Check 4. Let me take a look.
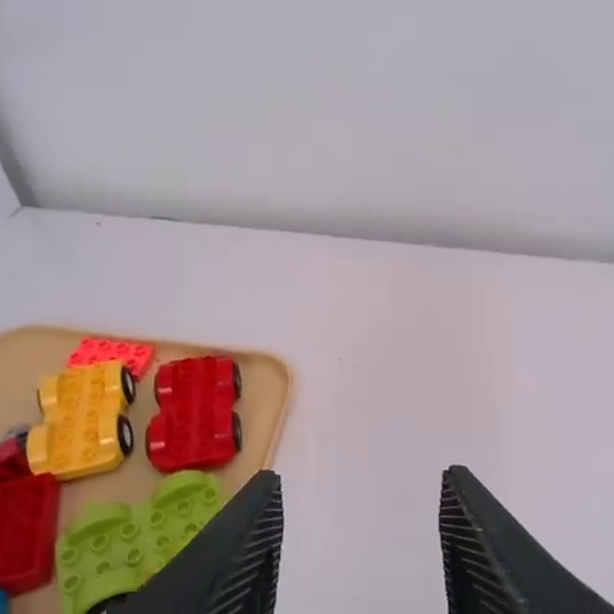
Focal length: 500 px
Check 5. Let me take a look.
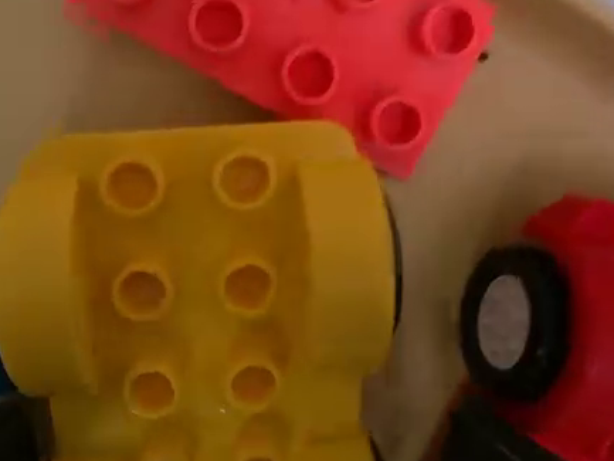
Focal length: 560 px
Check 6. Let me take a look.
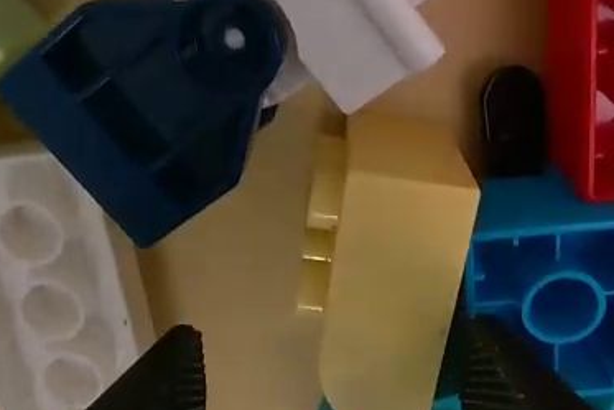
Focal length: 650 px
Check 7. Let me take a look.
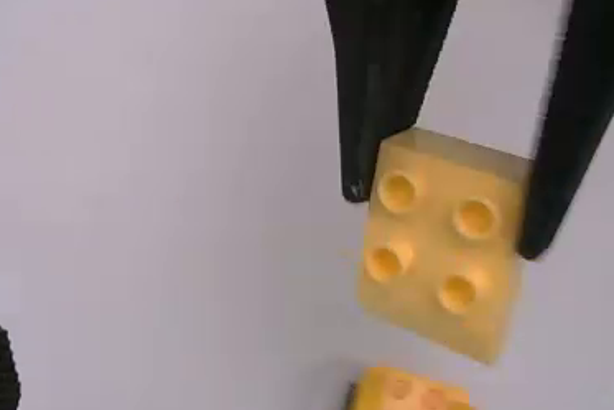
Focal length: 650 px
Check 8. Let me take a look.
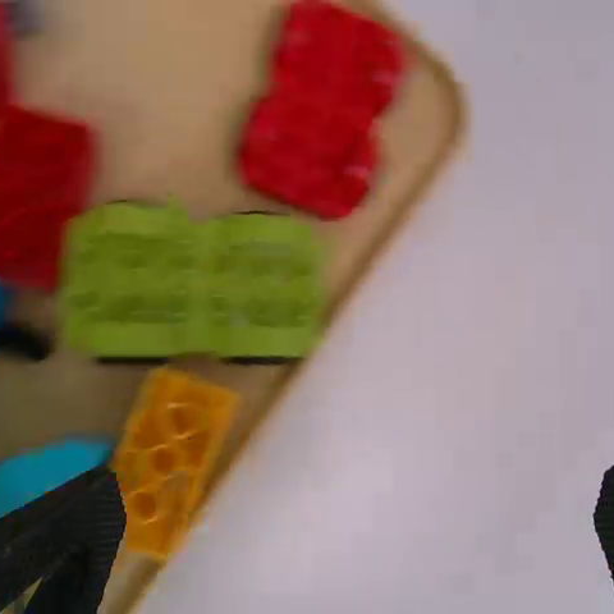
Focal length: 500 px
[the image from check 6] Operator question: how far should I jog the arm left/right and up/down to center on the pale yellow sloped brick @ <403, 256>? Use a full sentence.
In the wrist camera view, aligning the jaws with the pale yellow sloped brick @ <403, 256> takes a move of 1.2 centimeters right and 1.0 centimeters up.
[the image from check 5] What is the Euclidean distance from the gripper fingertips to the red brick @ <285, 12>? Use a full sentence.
From the end effector fingertips to the red brick @ <285, 12> it is 7.1 centimeters.
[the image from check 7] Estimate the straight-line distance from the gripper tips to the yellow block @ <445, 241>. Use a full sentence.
Measured at the fingertips, my distance to the yellow block @ <445, 241> is 4.0 centimeters.
